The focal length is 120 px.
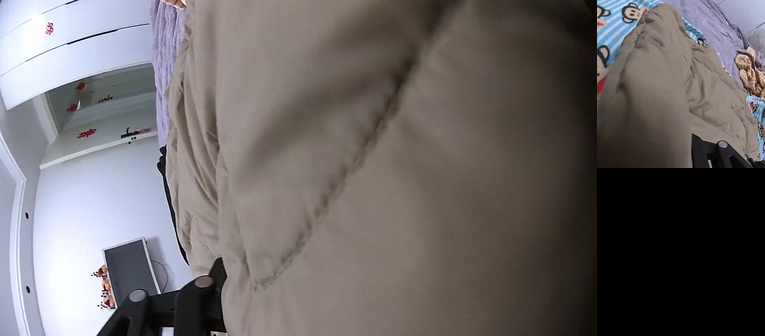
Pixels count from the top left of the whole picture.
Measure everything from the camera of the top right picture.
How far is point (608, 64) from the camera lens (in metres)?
0.142

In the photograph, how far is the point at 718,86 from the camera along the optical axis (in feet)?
0.838

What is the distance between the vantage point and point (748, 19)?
1.592 meters

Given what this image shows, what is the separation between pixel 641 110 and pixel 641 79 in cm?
2.4

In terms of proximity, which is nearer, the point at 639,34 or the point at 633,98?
the point at 633,98

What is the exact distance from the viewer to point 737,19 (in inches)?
66.52

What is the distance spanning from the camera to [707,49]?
299 mm

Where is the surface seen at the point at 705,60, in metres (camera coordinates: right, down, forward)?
(0.058, -0.053, 0.261)

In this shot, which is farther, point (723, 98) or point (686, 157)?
point (723, 98)

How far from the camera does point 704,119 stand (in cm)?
19.8

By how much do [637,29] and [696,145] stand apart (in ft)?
0.442

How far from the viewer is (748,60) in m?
0.633

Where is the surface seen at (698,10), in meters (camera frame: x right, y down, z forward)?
(0.112, -0.394, 0.527)

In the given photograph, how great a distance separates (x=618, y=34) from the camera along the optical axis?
0.168 metres

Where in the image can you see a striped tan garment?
(760, 82)

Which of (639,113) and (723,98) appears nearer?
(639,113)

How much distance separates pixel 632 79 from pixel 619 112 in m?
0.027

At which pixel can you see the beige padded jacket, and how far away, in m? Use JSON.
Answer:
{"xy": [655, 86], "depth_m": 0.083}

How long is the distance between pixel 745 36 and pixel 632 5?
2293 mm
